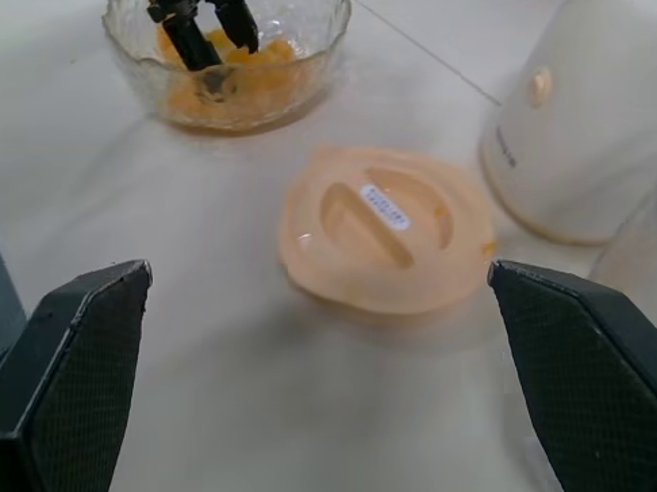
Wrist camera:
1. what is distance between pixel 384,258 and pixel 150,85
(in centimeters)
19.3 cm
2. Looking at this photo, is pixel 384,258 or pixel 230,60 farther from where the picture was taken?
pixel 230,60
3. What distance is there between pixel 248,125 and pixel 230,60 (centimeters)?
6.2 cm
4. Compute the depth difference, pixel 248,125 minus pixel 70,392. (in centimeters)
32.0 cm
5. Range to pixel 369,141 (centimeters)?
40.0 cm
6. What distance separates pixel 150,85 from the camera (centimeters)?
35.0 cm
7. How far is pixel 534,419 from me, looking through this camera (centimeters)?
8.9 cm
